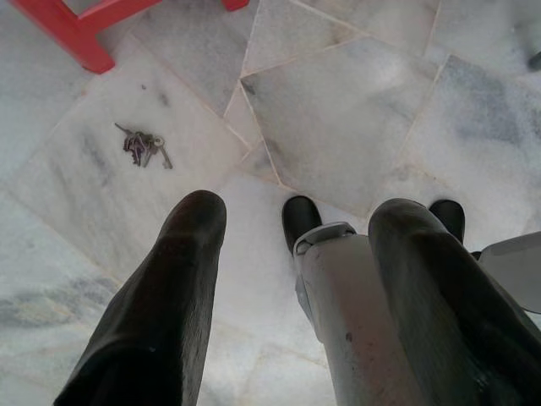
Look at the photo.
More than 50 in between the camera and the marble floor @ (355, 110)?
Nope.
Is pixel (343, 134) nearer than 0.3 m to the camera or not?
Nope.
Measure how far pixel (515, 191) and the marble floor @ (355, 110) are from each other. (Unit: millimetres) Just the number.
334
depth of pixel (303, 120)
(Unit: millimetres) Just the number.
635
